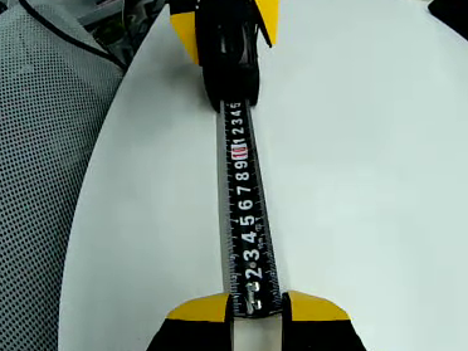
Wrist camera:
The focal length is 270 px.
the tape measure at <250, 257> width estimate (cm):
2.3
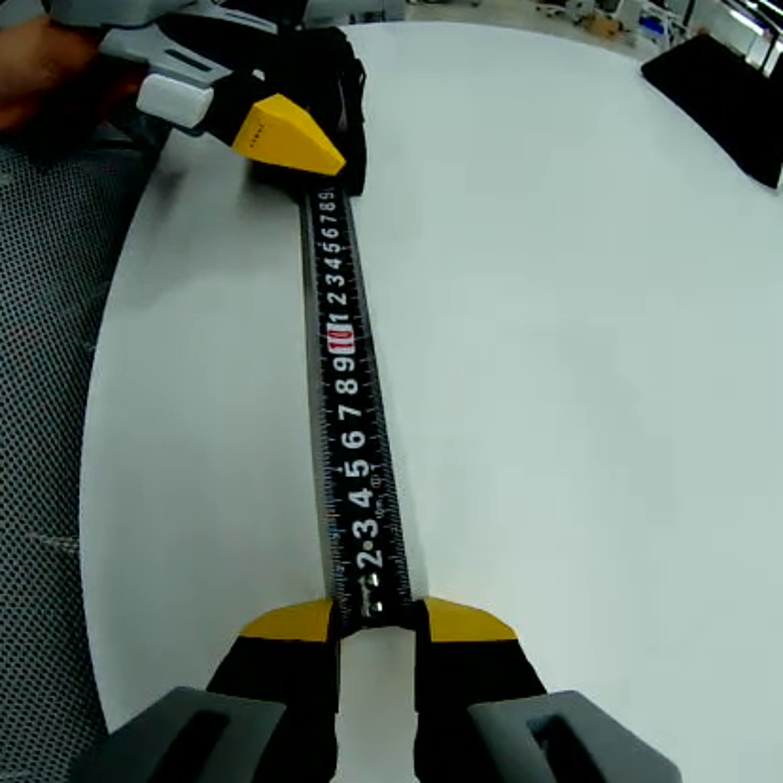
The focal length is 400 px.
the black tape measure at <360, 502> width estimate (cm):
2.1
